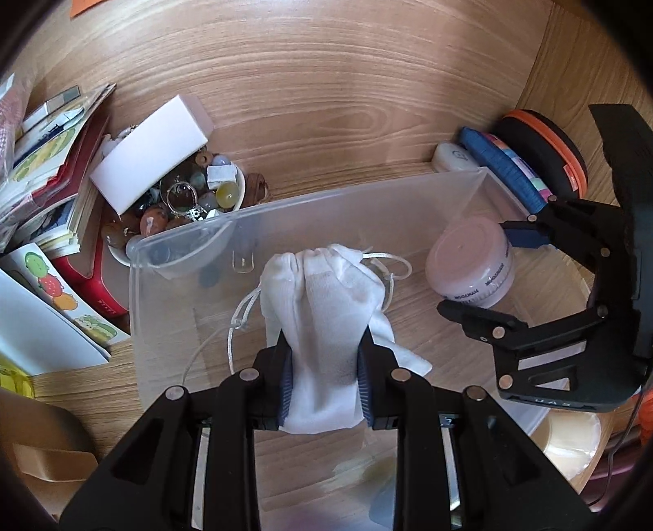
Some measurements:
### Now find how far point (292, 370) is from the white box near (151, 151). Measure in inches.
roughly 5.0 in

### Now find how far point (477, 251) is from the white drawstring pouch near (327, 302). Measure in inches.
roughly 3.7 in

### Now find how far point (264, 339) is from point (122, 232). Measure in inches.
roughly 4.6 in

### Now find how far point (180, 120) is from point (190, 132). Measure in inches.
roughly 0.4 in

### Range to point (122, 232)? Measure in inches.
roughly 4.6 in

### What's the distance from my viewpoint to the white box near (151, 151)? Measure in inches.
roughly 3.9 in

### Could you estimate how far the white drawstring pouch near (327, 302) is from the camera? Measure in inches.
roughly 3.9 in

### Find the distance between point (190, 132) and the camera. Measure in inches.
roughly 4.0 in

